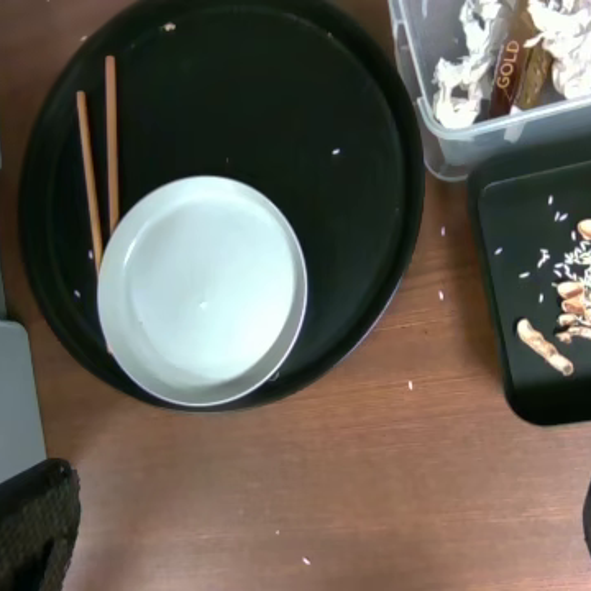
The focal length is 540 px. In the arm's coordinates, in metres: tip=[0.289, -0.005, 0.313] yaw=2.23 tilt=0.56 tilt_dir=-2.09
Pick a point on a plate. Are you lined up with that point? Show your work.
Plate: pixel (202, 288)
Where the gripper would land: (427, 373)
Error right in the picture ≈ -0.186 m
Error up in the picture ≈ 0.067 m
Picture right, in the arm's axes = (cos(yaw), sin(yaw)) = (cos(2.23), sin(2.23)) = (-0.612, 0.790)
Picture up, in the arm's axes = (-sin(yaw), cos(yaw)) = (-0.790, -0.612)
Move = error right × picture right + error up × picture up = -0.186 × (-0.612, 0.790) + 0.067 × (-0.790, -0.612) = (0.061, -0.188) m
New position = tip + move = (0.289, -0.005) + (0.061, -0.188) = (0.350, -0.193) m
Distance to move = √(0.061² + (-0.188)²) = 0.198 m
Lined up (within 0.02 m)? 0.198 ≥ 0.02, so no
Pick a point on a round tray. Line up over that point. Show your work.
Round tray: pixel (350, 148)
Where the gripper would land: (427, 373)
Error right in the picture ≈ -0.060 m
Error up in the picture ≈ 0.179 m
Picture right, in the arm's axes = (cos(yaw), sin(yaw)) = (cos(2.23), sin(2.23)) = (-0.612, 0.790)
Picture up, in the arm's axes = (-sin(yaw), cos(yaw)) = (-0.790, -0.612)
Move = error right × picture right + error up × picture up = -0.060 × (-0.612, 0.790) + 0.179 × (-0.790, -0.612) = (-0.105, -0.157) m
New position = tip + move = (0.289, -0.005) + (-0.105, -0.157) = (0.184, -0.162) m
Distance to move = √((-0.105)² + (-0.157)²) = 0.189 m
Already lined up (within 0.02 m)? 0.189 ≥ 0.02, so no
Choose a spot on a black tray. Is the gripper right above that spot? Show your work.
Black tray: pixel (529, 378)
Where the gripper would land: (427, 373)
Error right in the picture ≈ 0.074 m
Error up in the picture ≈ -0.002 m
Picture right, in the arm's axes = (cos(yaw), sin(yaw)) = (cos(2.23), sin(2.23)) = (-0.612, 0.790)
Picture up, in the arm's axes = (-sin(yaw), cos(yaw)) = (-0.790, -0.612)
Move = error right × picture right + error up × picture up = 0.074 × (-0.612, 0.790) + (-0.002) × (-0.790, -0.612) = (-0.044, 0.060) m
New position = tip + move = (0.289, -0.005) + (-0.044, 0.060) = (0.245, 0.055) m
Distance to move = √((-0.044)² + 0.060²) = 0.074 m
Lined up (within 0.02 m)? 0.074 ≥ 0.02, so no
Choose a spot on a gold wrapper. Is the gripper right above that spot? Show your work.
Gold wrapper: pixel (516, 69)
Where the gripper would land: (427, 373)
Error right in the picture ≈ 0.065 m
Error up in the picture ≈ 0.216 m
Picture right, in the arm's axes = (cos(yaw), sin(yaw)) = (cos(2.23), sin(2.23)) = (-0.612, 0.790)
Picture up, in the arm's axes = (-sin(yaw), cos(yaw)) = (-0.790, -0.612)
Move = error right × picture right + error up × picture up = 0.065 × (-0.612, 0.790) + 0.216 × (-0.790, -0.612) = (-0.210, -0.081) m
New position = tip + move = (0.289, -0.005) + (-0.210, -0.081) = (0.079, -0.086) m
Distance to move = √((-0.210)² + (-0.081)²) = 0.225 m
Lined up (within 0.02 m)? 0.225 ≥ 0.02, so no
